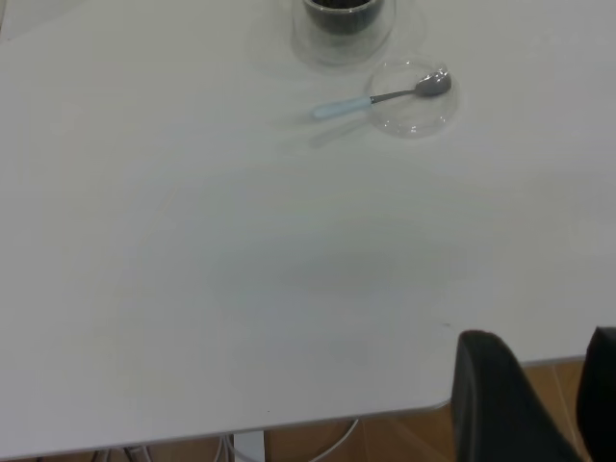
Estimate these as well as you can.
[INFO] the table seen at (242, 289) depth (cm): 49.2
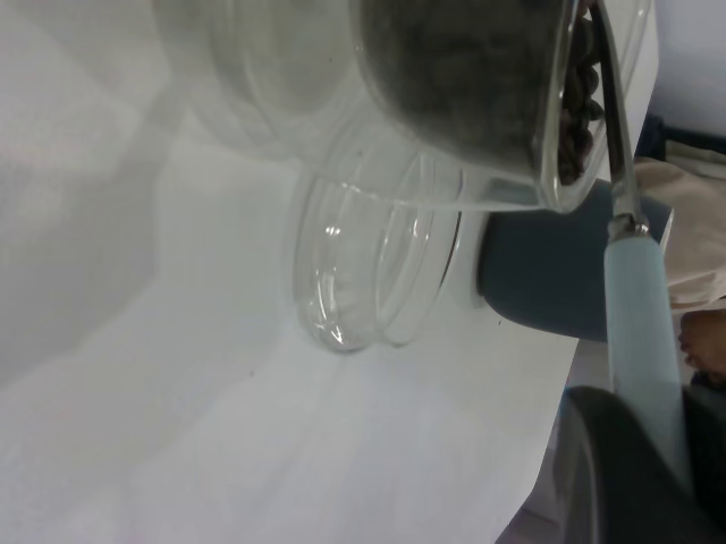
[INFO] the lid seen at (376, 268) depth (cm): 27.4
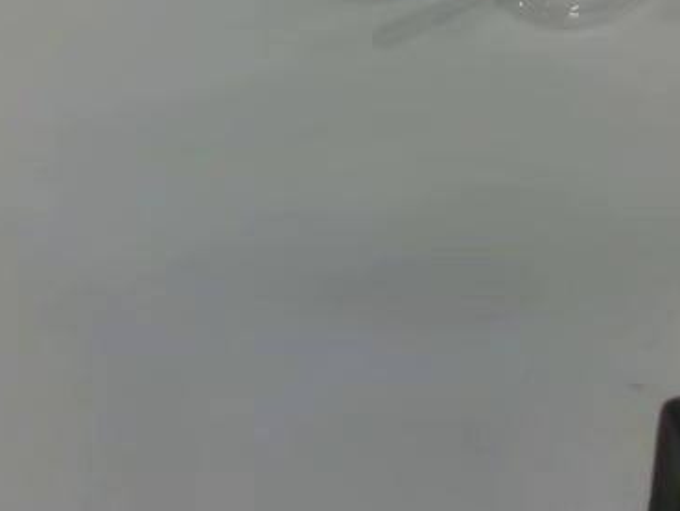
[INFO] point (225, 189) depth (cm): 52.2
